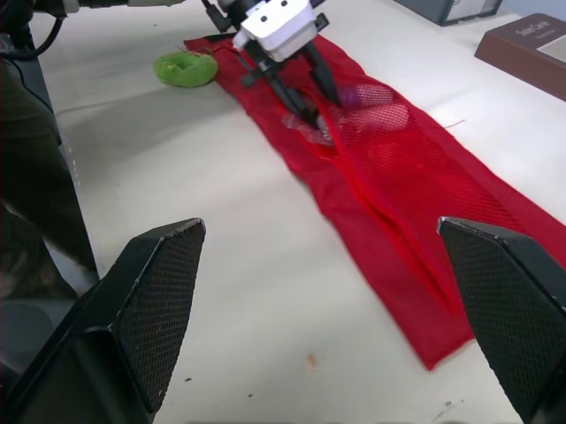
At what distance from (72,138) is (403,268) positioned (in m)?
0.335

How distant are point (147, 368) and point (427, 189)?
0.291 m

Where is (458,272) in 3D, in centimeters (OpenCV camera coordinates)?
(4.7, 1.6, 9.1)

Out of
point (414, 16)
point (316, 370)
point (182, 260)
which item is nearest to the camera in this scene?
point (182, 260)

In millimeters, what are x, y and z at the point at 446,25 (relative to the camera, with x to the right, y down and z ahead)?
(265, -306, 553)

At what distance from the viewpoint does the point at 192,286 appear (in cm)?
9.3

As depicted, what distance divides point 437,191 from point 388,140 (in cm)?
7.2

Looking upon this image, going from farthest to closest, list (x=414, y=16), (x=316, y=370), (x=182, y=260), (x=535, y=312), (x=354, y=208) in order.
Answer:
1. (x=414, y=16)
2. (x=354, y=208)
3. (x=316, y=370)
4. (x=182, y=260)
5. (x=535, y=312)

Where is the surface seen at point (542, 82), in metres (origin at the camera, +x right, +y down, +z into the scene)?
(0.338, -0.169, 0.441)

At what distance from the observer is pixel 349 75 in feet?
1.301

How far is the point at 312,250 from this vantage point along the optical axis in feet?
0.884

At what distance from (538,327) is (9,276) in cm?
65.6

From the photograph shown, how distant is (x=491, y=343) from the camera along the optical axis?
7.7 cm

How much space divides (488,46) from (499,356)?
1.755 feet

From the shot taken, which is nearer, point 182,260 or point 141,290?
point 141,290

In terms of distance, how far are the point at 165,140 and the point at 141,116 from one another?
0.051 metres

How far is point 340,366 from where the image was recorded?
215mm

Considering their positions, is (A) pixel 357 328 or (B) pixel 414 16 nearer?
(A) pixel 357 328

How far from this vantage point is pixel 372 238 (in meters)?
0.267

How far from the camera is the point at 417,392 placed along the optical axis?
0.206 m

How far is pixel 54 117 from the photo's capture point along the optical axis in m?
0.361

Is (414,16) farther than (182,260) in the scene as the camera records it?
Yes

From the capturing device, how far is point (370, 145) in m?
0.334
